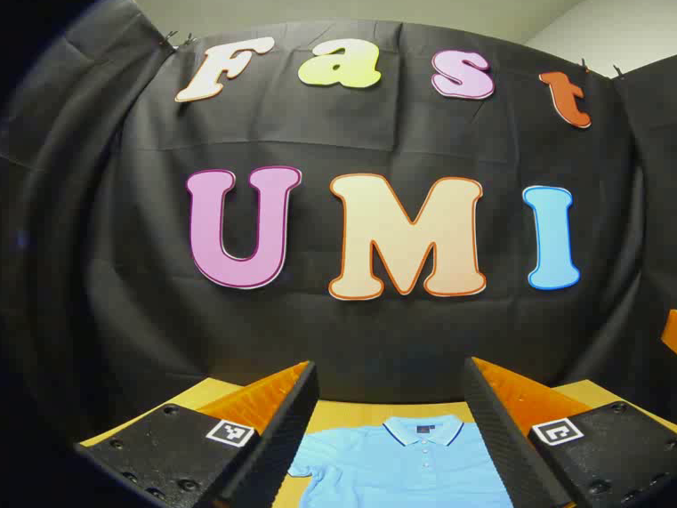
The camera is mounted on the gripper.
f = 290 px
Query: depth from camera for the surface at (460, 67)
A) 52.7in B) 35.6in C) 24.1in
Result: C) 24.1in
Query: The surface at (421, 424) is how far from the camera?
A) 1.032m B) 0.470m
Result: B) 0.470m
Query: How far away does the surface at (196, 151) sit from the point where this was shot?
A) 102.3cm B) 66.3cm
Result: B) 66.3cm
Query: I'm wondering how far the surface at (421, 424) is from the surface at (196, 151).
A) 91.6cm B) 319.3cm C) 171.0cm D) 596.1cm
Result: A) 91.6cm
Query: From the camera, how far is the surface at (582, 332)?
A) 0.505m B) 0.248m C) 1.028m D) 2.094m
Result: A) 0.505m
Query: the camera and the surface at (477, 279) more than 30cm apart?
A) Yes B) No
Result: A) Yes
